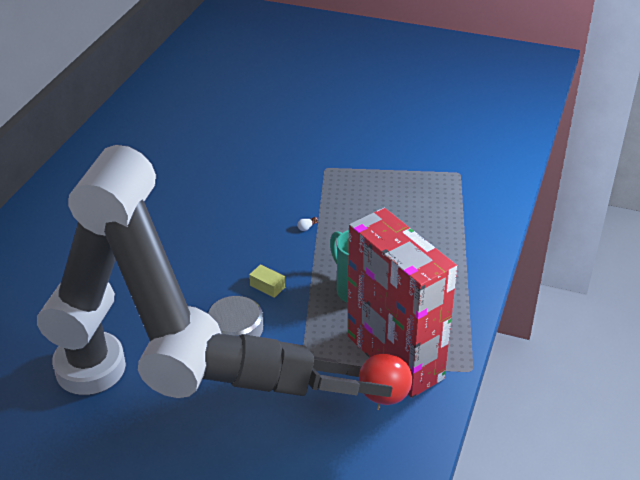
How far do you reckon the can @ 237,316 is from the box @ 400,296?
0.9 feet
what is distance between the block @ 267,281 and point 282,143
1.4 feet
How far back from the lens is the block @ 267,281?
4.9 feet
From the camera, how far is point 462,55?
6.9 feet
